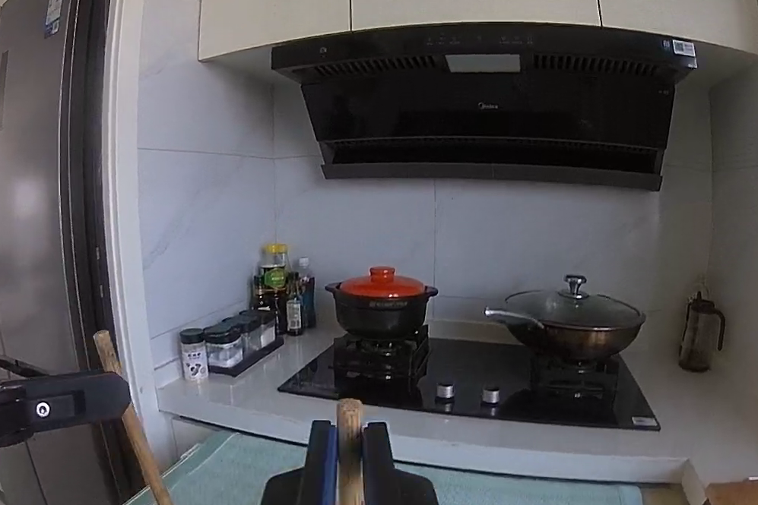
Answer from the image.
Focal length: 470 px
Looking at the gripper camera image, is the red-lidded pot located at (x=381, y=303) narrower than 30 cm? Answer in JSON. -> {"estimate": true}
Across the image, toward the red-lidded pot located at (x=381, y=303), which way does the fridge located at (x=13, y=273) need to go? Left or right? Answer in JSON. -> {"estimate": "right"}
